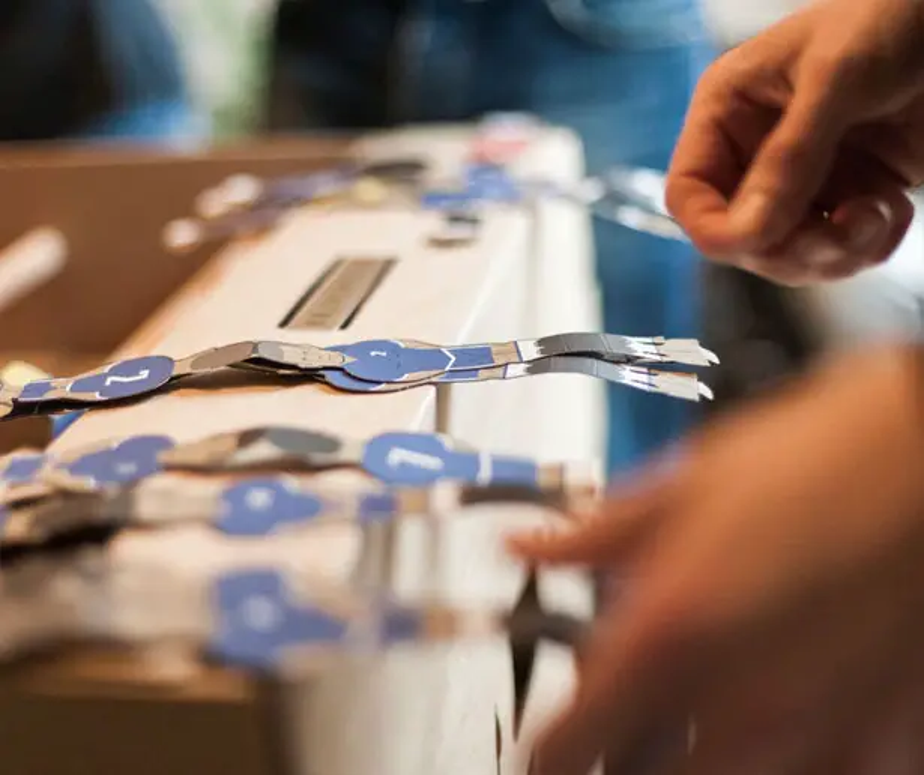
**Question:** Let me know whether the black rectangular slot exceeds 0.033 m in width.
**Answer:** No.

